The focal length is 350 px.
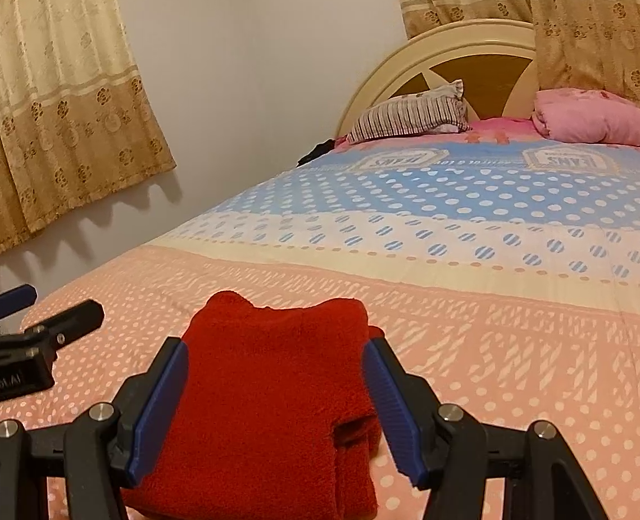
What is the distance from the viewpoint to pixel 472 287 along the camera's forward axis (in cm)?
38.6

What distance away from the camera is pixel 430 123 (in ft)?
4.716

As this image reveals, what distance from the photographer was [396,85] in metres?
1.708

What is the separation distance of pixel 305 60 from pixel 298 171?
44.60 inches

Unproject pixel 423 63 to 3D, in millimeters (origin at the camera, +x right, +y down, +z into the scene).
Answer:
(581, -1025, 1559)

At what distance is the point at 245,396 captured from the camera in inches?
9.42

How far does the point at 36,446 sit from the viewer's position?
55mm

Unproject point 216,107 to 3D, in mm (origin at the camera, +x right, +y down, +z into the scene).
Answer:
(-614, -937, 1889)

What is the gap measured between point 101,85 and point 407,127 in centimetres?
150.7

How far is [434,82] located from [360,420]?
181.5 centimetres

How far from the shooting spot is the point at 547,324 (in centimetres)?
29.5

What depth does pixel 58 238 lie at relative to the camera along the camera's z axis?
1.279 meters

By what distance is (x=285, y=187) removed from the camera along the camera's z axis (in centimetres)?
108.0

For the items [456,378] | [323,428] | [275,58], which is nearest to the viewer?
[323,428]

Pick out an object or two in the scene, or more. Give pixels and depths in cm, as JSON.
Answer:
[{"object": "quilt", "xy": [523, 361], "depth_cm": 26.4}, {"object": "folded red garment", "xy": [270, 406], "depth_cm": 22.6}]

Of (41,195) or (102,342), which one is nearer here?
(102,342)

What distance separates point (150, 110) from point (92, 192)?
0.529m

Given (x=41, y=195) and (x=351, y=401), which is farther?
(x=41, y=195)
